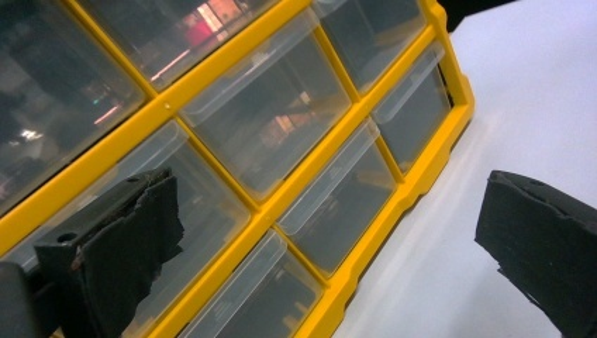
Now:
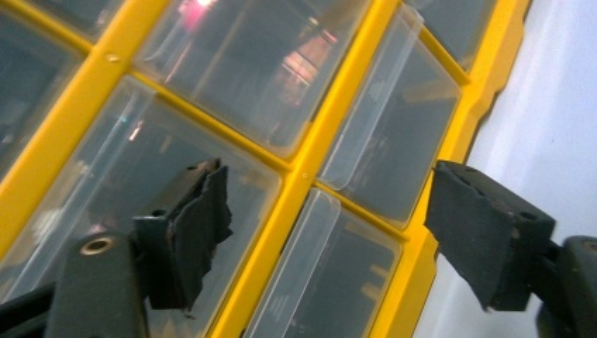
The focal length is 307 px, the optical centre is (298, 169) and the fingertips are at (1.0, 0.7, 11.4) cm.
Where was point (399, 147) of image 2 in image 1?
[342, 214]
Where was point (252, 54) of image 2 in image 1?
[254, 103]
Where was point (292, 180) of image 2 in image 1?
[257, 219]
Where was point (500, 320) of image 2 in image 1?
out of view
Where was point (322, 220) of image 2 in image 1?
[269, 255]
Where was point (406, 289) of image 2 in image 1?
[317, 325]
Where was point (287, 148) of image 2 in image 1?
[260, 194]
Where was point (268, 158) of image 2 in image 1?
[243, 196]
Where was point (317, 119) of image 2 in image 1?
[288, 180]
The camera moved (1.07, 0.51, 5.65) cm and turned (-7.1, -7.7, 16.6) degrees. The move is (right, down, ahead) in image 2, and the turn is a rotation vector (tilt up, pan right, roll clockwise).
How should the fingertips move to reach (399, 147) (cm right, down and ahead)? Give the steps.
In image 1: (342, 214)
Lens distortion: small
With the camera's turn undone = (342, 214) rotated by (7.1, 7.7, -16.6) degrees = (390, 156)
Disparity in x = 390 - 399 = -9 px, too small to triangulate
Depth by eye ≈ 19.1 cm
Right of the camera = (x - centre x) * depth / focal length = (399 - 298) * 19.1 / 307 = 6.3 cm
Down from the camera = (y - centre y) * depth / focal length = (147 - 169) * 19.1 / 307 = -1.4 cm
Offset = (right, down, depth) - fingertips = (6.3, -1.4, 19.1) - (1.0, 0.7, 11.4) = (5.3, -2.1, 7.7) cm
Is that point where the fingertips would close? no
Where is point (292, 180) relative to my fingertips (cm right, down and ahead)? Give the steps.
In image 1: (257, 219)
Lens distortion: small, but there's too little parallax to triangulate reliably
Depth by eye ≈ 15.2 cm
Right of the camera = (x - centre x) * depth / focal length = (292 - 298) * 15.2 / 307 = -0.3 cm
Down from the camera = (y - centre y) * depth / focal length = (180 - 169) * 15.2 / 307 = 0.5 cm
Offset = (right, down, depth) - fingertips = (-0.3, 0.5, 15.2) - (1.0, 0.7, 11.4) = (-1.3, -0.2, 3.8) cm
Is that point where the fingertips would close? no
